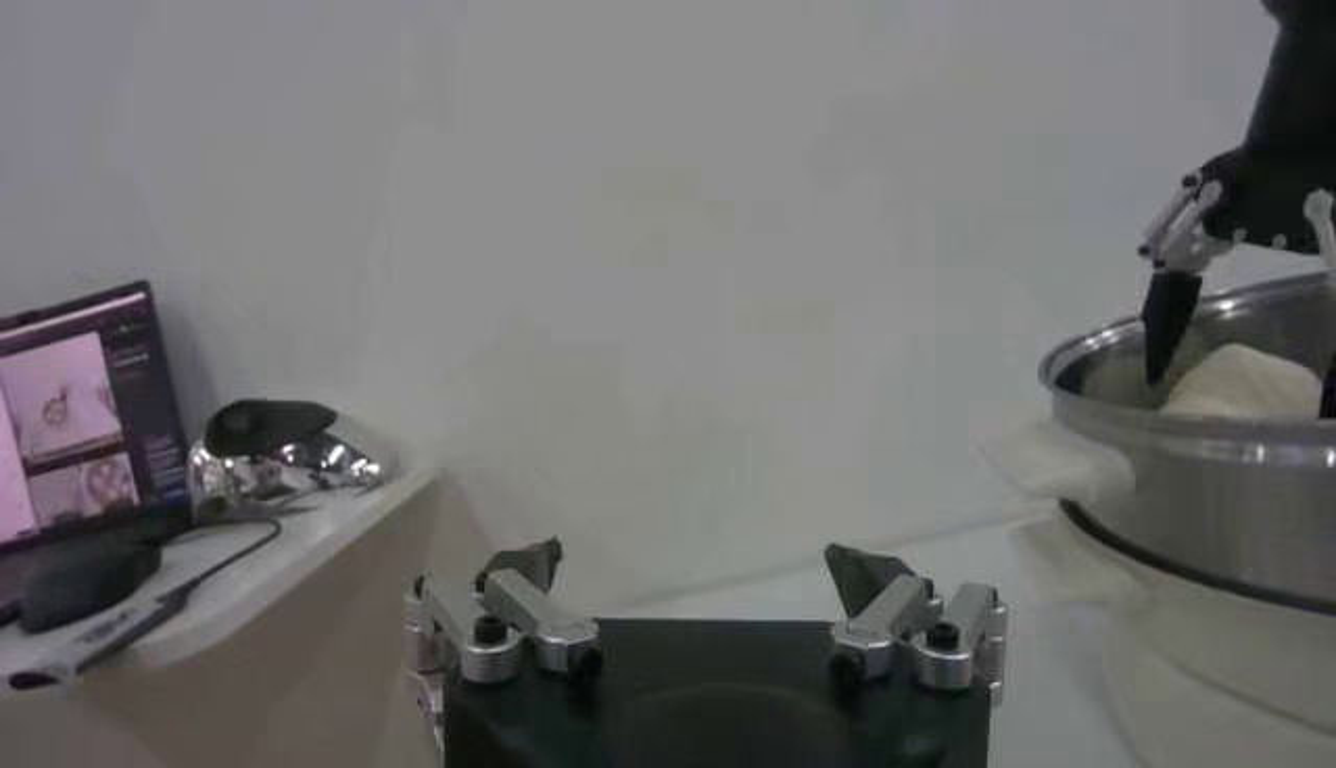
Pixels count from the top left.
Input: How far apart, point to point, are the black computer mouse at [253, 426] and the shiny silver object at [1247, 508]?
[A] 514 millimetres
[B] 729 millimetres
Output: B
